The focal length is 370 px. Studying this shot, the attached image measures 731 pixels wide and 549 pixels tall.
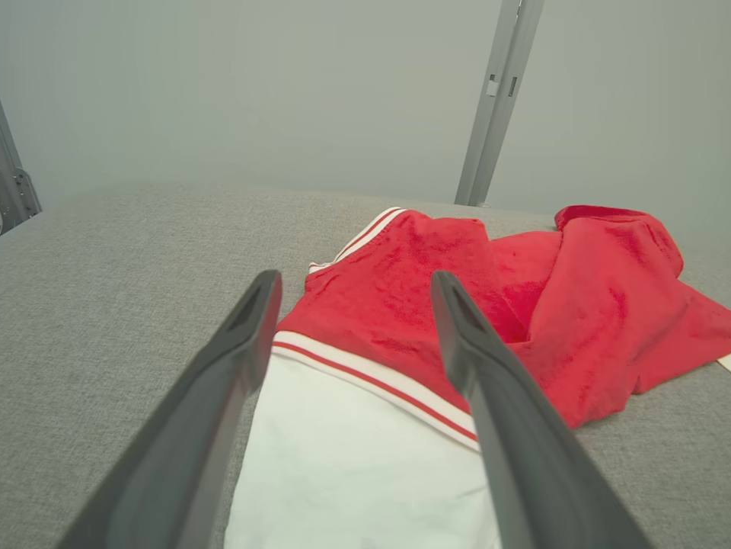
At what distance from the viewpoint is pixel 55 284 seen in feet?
0.894

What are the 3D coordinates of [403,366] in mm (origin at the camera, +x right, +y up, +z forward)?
(23, -54, 224)

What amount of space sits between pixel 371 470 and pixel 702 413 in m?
0.217

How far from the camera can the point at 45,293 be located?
263 mm

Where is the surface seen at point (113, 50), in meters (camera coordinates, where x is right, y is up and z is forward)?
(-0.469, 0.418, 0.638)

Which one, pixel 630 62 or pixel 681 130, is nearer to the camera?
pixel 630 62

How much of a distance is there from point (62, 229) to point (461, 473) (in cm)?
41.2

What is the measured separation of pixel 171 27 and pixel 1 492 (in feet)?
2.432

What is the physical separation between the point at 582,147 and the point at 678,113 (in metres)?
0.189

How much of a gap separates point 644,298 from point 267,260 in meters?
0.297

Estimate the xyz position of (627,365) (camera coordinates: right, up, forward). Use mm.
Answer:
(160, -56, 233)

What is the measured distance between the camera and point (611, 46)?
0.670 metres

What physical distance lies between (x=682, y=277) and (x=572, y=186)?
50.4 centimetres

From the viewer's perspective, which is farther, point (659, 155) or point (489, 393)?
point (659, 155)

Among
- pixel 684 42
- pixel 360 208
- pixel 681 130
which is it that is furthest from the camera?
pixel 681 130

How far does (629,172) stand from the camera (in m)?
0.803

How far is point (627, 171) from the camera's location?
803mm

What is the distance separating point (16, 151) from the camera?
736 millimetres

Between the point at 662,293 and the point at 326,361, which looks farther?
the point at 662,293

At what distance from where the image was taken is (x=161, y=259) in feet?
1.012

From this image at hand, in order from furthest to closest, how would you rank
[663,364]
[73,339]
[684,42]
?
1. [684,42]
2. [663,364]
3. [73,339]

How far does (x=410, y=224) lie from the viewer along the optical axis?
30.0 centimetres

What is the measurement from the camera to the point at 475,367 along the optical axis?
3.06 inches
